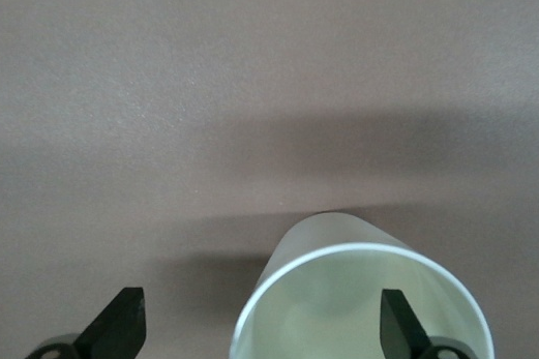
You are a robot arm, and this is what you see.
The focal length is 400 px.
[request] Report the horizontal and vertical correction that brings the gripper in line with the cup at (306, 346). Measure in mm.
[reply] 19 to the right, 23 down
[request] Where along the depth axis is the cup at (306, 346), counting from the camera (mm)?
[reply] 180
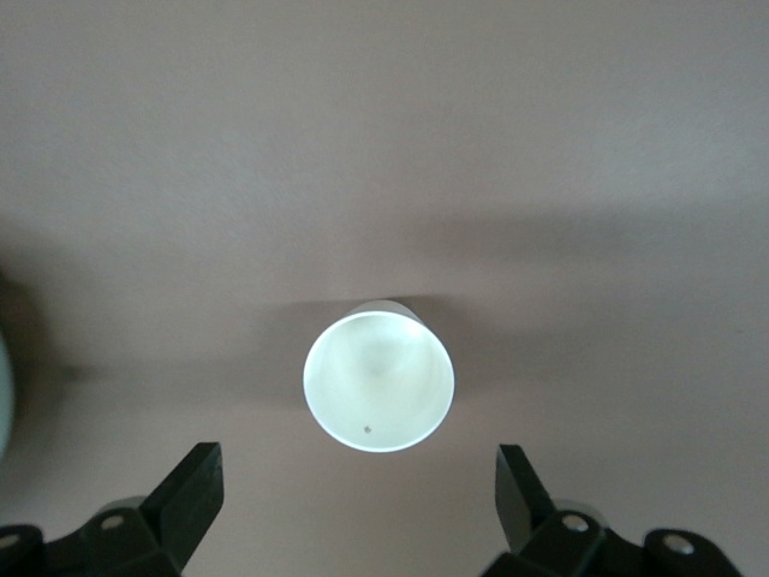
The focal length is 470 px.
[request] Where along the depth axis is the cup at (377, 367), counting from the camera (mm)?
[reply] 318
